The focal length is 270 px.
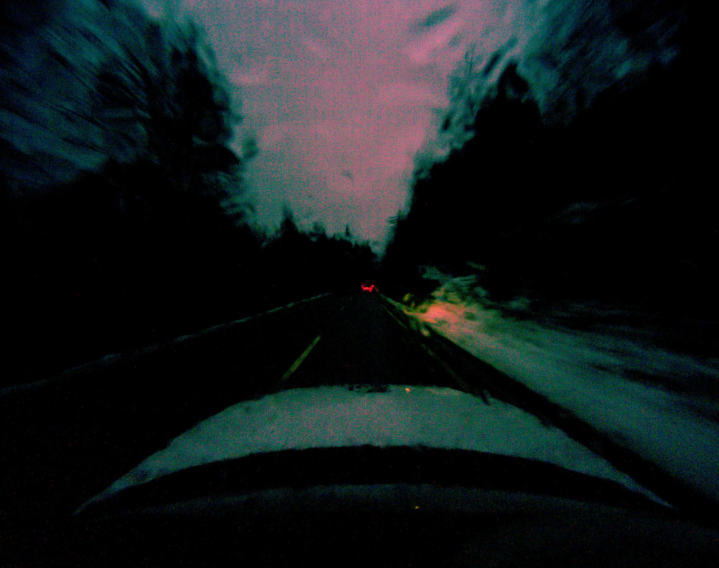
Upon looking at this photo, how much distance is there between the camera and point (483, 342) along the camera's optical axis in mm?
6996

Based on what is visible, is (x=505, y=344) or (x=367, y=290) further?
(x=367, y=290)

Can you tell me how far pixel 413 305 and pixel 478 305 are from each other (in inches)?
165

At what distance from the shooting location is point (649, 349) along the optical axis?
3.95 metres

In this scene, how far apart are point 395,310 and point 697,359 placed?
1335cm

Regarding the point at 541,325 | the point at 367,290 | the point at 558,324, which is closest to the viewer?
the point at 558,324

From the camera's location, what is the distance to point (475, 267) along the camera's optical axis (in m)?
16.7

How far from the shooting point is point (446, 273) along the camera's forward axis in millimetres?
21229

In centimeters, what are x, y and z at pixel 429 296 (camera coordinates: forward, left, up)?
(1386, -335, -70)

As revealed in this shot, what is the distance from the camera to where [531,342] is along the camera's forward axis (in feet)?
19.5

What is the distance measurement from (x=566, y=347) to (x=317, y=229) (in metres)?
60.1

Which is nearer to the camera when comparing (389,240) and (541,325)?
(541,325)

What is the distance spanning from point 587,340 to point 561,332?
685 mm

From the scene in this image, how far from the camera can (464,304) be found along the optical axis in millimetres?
12043

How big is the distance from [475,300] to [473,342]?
508 cm

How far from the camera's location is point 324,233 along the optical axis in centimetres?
6125

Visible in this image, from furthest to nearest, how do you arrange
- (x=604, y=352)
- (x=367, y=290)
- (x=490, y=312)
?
(x=367, y=290) > (x=490, y=312) > (x=604, y=352)

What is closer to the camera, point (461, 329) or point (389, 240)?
point (461, 329)

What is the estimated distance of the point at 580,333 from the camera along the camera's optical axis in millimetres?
5313

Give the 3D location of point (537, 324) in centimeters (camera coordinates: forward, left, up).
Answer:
(672, -431, -103)

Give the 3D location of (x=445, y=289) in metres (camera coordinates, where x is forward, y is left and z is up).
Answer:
(13.83, -4.14, -0.34)

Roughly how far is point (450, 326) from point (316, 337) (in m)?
4.35

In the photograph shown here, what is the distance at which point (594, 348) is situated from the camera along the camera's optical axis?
4.76 metres
